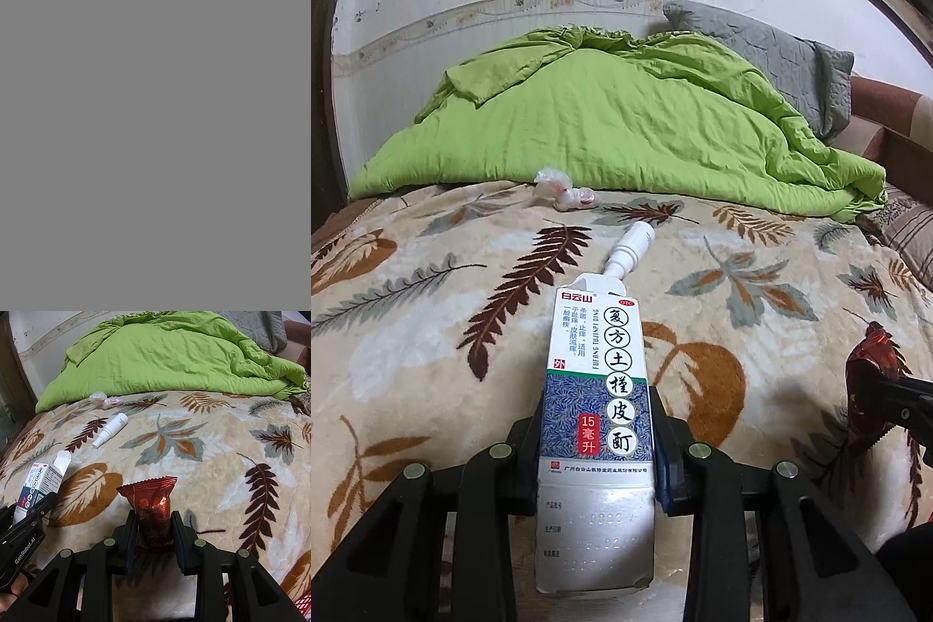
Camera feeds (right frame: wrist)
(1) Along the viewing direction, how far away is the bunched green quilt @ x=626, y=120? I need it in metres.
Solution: Roughly 0.498 m from the viewpoint.
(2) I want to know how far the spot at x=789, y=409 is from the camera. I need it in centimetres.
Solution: 16.4 cm, roughly.
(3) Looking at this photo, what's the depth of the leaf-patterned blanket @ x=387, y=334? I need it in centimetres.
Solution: It's about 17.9 cm away.
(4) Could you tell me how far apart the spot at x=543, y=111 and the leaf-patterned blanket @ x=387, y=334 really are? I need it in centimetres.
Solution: 48.0 cm or so.
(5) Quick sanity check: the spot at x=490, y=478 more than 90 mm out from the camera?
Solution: Nope
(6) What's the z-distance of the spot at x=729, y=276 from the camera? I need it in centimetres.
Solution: Depth: 29.4 cm.
